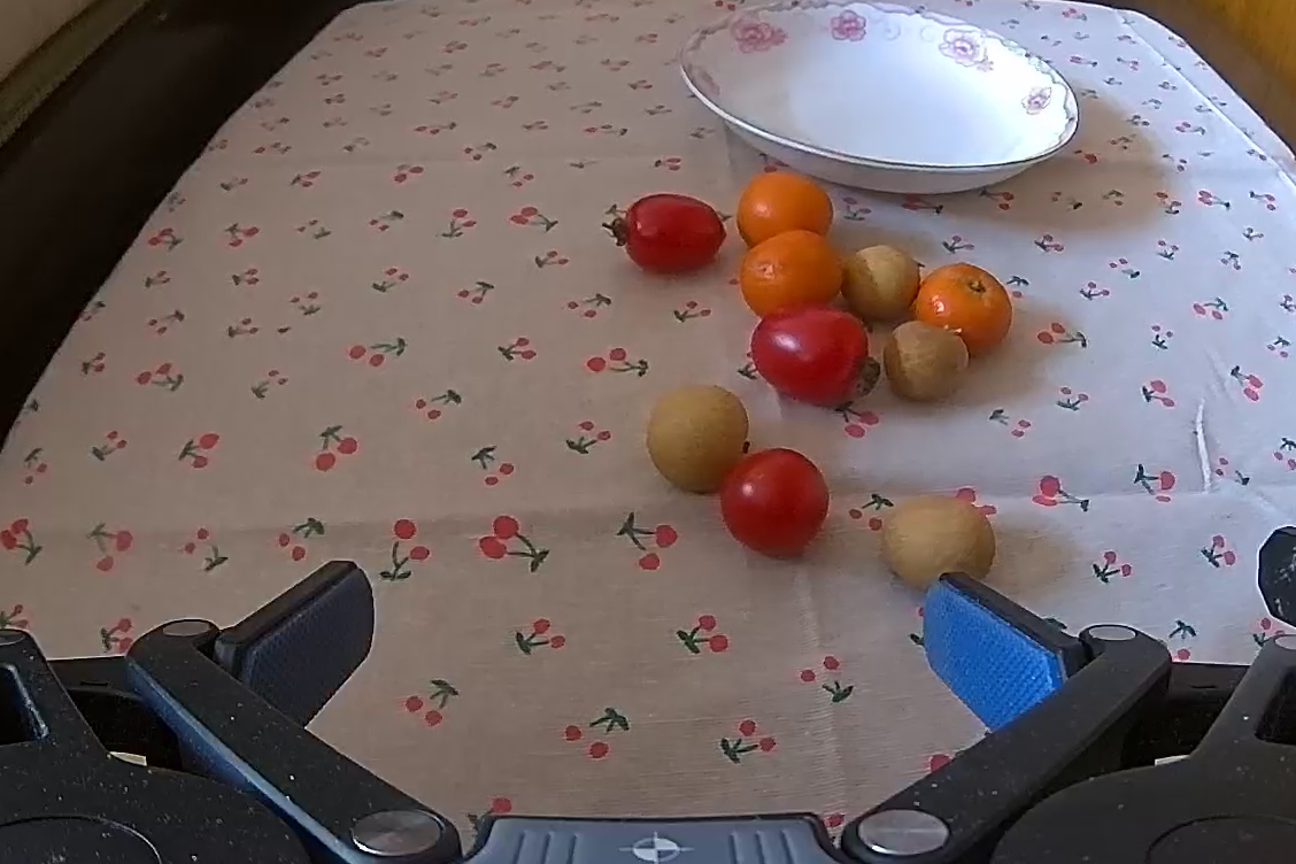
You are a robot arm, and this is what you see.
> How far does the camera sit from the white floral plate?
39.8 centimeters
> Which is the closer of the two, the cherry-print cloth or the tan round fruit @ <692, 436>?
the tan round fruit
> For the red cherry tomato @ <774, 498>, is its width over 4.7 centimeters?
no
